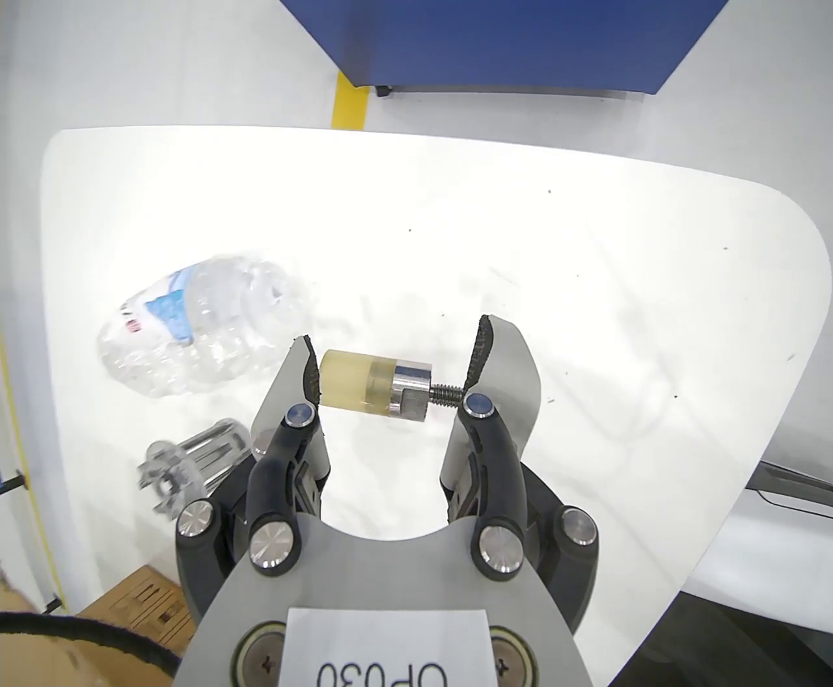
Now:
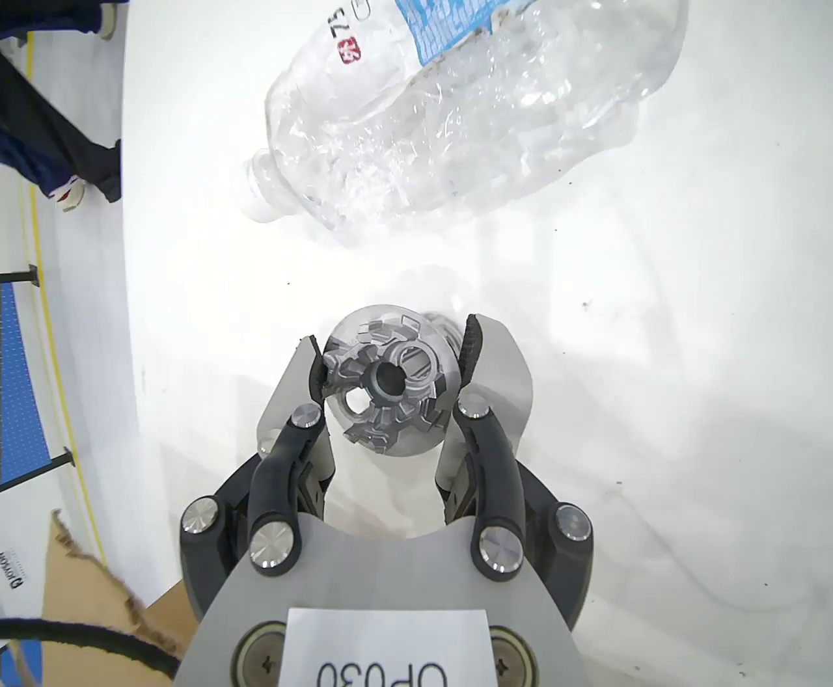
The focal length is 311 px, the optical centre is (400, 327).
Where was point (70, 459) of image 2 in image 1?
[22, 482]
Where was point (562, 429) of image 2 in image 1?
hidden
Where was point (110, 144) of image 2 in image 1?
hidden
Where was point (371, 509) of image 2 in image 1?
hidden
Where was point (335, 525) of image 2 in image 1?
hidden
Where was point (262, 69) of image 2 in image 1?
[127, 265]
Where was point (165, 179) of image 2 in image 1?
[73, 318]
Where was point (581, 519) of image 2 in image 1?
on the gripper
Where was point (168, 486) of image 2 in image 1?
[91, 535]
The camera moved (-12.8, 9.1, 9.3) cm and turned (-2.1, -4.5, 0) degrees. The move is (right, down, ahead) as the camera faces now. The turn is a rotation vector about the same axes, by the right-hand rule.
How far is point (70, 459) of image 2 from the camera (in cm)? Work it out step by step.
Same point in image 1: (22, 482)
Lens distortion: too large to triangulate
Depth ≈ 216.2 cm
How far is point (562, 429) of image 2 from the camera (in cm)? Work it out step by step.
Same point in image 1: hidden, so can't triangulate
Depth ≈ 14.5 cm
